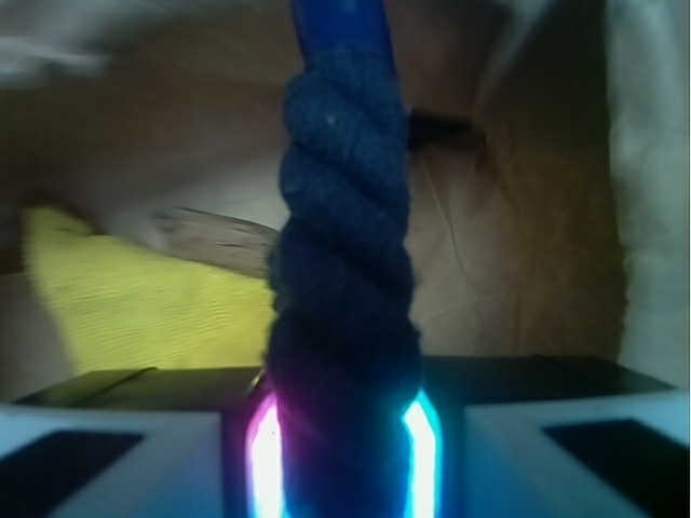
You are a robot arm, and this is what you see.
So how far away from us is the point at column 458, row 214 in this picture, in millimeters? 164 mm.
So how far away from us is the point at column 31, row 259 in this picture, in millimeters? 136 mm.
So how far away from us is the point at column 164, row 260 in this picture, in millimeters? 145 mm.
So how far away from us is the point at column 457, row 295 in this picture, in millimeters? 162 mm.
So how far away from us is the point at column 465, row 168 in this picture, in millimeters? 165 mm.
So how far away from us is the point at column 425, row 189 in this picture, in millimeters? 162 mm.
